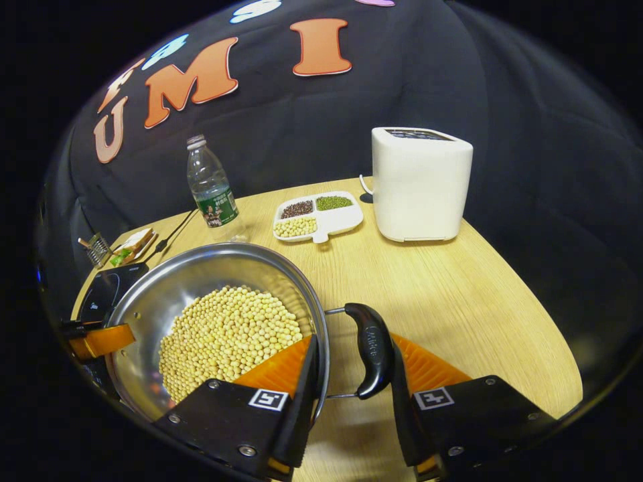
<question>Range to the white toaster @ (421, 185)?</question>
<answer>22.4 cm</answer>
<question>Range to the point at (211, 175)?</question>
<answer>27.9 cm</answer>
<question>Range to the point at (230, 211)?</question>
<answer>32.3 cm</answer>
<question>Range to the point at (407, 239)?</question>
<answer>27.8 cm</answer>
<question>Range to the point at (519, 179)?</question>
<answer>39.6 cm</answer>
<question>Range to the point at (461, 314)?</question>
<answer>17.6 cm</answer>
